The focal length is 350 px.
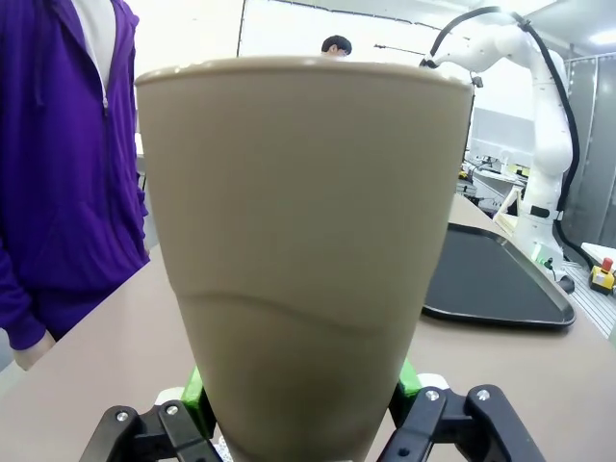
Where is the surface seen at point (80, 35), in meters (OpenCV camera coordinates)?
(-0.346, -0.315, 0.398)

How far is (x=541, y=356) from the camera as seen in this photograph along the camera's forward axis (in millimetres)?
289

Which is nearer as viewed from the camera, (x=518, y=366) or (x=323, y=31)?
(x=518, y=366)

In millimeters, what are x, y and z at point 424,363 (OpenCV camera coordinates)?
(107, 110, 280)

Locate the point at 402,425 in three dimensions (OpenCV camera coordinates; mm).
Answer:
(27, 50, 82)

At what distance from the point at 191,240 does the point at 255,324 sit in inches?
0.87

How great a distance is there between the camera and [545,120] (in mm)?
707

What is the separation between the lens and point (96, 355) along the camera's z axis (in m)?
0.24

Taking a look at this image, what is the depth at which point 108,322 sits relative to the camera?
0.28 m

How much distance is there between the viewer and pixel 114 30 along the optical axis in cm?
50.7

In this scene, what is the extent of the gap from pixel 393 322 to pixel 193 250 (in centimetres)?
4.6

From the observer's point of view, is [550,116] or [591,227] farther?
[591,227]

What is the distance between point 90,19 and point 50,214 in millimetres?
341

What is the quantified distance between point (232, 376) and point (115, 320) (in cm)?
25.7

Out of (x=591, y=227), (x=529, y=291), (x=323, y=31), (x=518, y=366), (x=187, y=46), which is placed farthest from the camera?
(x=187, y=46)

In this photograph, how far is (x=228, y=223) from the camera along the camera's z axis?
0.203 feet

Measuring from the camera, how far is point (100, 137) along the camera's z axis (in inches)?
19.58

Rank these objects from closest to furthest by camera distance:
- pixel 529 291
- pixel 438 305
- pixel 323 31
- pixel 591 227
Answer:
pixel 438 305
pixel 529 291
pixel 591 227
pixel 323 31

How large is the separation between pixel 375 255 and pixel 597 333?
1.529ft

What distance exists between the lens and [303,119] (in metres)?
0.05

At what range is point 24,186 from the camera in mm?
387

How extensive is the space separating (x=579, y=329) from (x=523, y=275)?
0.14 metres

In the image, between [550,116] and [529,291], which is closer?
[529,291]
